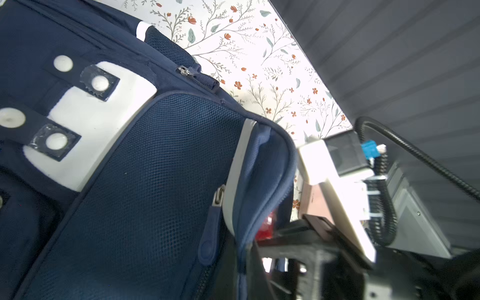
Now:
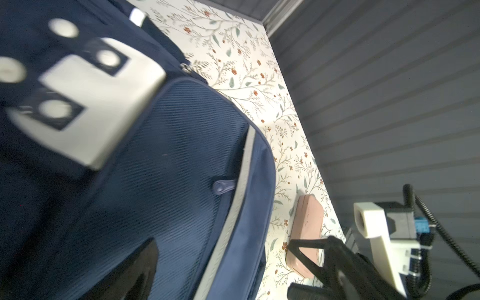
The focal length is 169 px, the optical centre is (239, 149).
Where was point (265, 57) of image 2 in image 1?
out of view
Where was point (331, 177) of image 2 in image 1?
[359, 107]
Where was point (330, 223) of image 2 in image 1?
hidden
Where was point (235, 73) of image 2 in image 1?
[193, 21]
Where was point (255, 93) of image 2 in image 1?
[227, 37]
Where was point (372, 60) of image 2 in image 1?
out of view
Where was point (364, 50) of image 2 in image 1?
out of view
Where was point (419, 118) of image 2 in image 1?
out of view
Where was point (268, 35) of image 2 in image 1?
out of view
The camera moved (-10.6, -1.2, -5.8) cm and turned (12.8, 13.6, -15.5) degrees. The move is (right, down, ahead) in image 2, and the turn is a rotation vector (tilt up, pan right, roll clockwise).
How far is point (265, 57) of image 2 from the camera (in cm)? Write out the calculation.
Match in image 1: out of view, so can't triangulate
Depth by eye: about 52.1 cm
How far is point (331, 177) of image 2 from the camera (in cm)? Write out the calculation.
Match in image 1: (359, 107)
Lens distortion: small
Without the rotation = (359, 107) rotated by (-12.8, -13.6, 15.5) degrees = (307, 172)
Shift in x = 307 - 331 = -24 px
Pixels from centre = 307 - 239 = 68 px
Depth = (focal length * move right - pixels from centre * move ahead) / shift = (169 * (-10.6) - 68 * (-5.8)) / (-24) = (-1791.4 - (-394.4)) / (-24) = -1397 / (-24) = 58.2 cm
